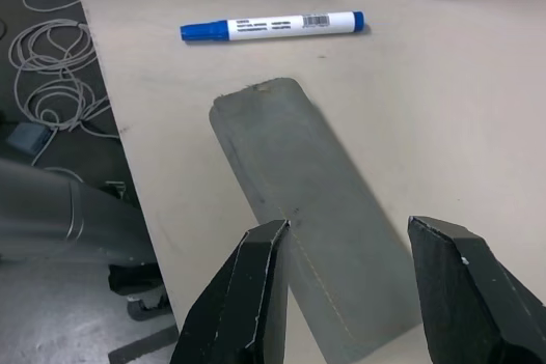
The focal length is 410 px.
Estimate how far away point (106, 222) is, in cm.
47.6
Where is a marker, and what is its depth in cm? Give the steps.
Position in the image: (347, 22)
Opposite edges: (180, 33), (364, 21)
Size in pixels = sqrt((364 - 180)**2 + (33 - 21)**2) = 184 px
Actual size ~ 12.1 cm
Distance = focal length * actual size / size in pixels = 410 * 12.1 / 184 = 27.0 cm
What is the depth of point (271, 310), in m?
0.069
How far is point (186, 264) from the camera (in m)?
0.210
